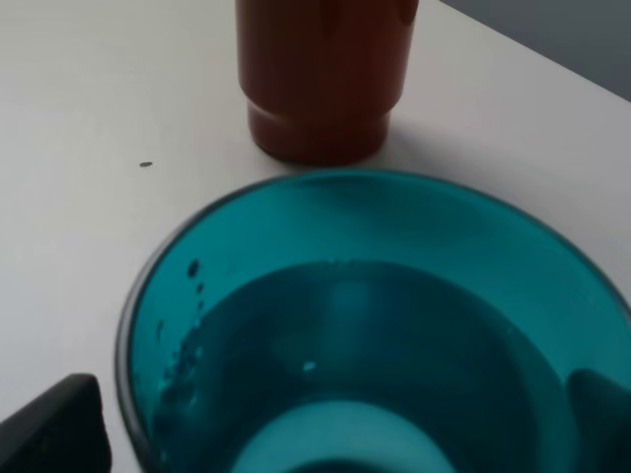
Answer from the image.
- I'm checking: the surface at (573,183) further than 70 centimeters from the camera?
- No.
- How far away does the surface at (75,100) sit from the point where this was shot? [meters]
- About 0.307 meters.
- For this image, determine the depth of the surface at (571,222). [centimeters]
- About 26.3 centimeters.
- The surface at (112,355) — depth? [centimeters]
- About 19.2 centimeters.
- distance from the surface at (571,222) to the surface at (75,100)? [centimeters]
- About 24.5 centimeters.
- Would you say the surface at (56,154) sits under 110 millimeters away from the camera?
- No.
